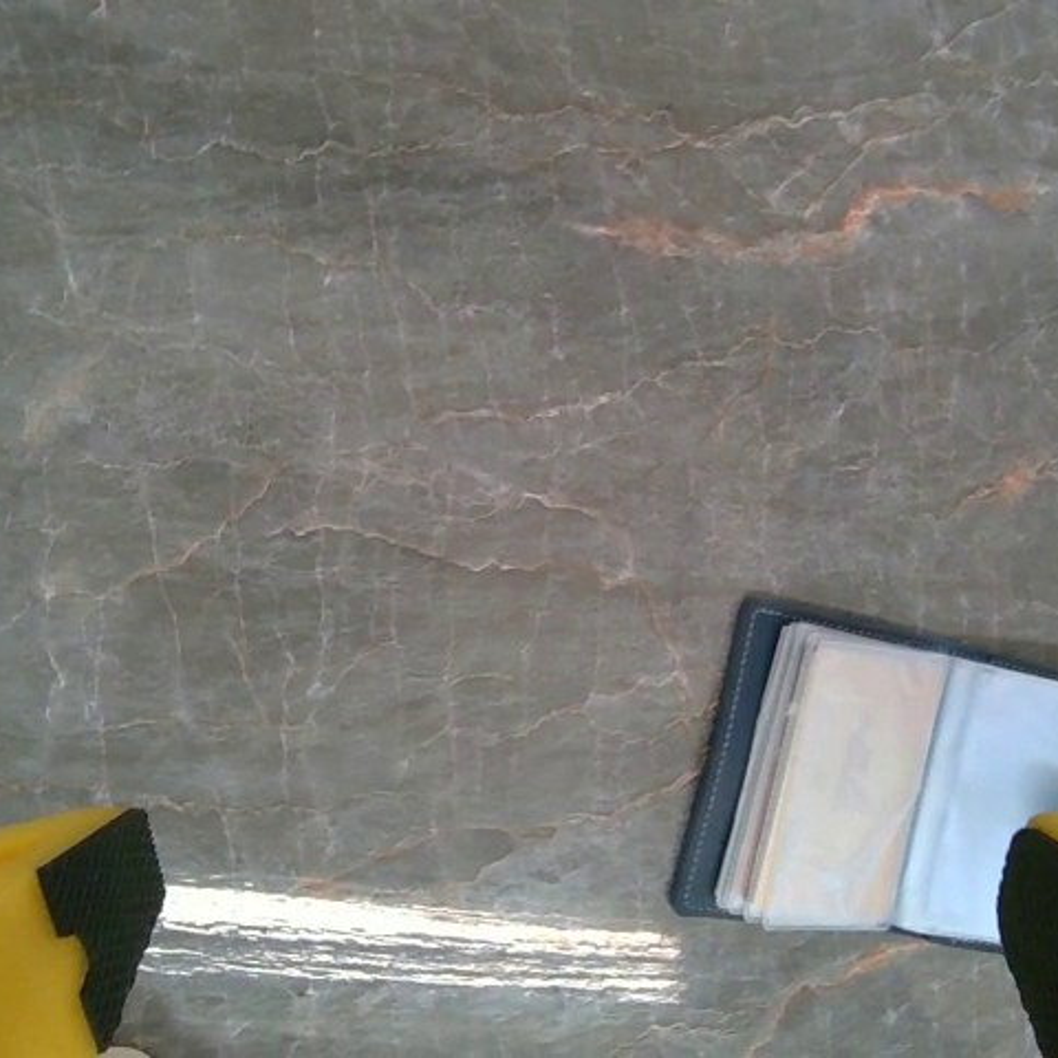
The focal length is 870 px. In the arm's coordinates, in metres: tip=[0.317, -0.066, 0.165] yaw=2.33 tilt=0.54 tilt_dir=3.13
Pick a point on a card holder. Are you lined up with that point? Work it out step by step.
Card holder: at (900, 783)
Spot straight below the gripper: (366, 621)
Error right in the picture ≈ 0.172 m
Error up in the picture ≈ -0.067 m
Picture right, in the arm's axes = (cos(yaw), sin(yaw)) = (cos(2.33), sin(2.33)) = (-0.688, 0.725)
Picture up, in the arm's axes = (-sin(yaw), cos(yaw)) = (-0.725, -0.688)
Move = error right * picture right + error up * picture up = 0.172 * (-0.688, 0.725) + (-0.067) * (-0.725, -0.688) = (-0.070, 0.171) m
Goal = tip + move = (0.317, -0.066) + (-0.070, 0.171) = (0.247, 0.105) m
Distance to move = sqrt((-0.070)^2 + 0.171^2) = 0.185 m
Lined up (within 0.02 m)? 0.185 >= 0.02, so no
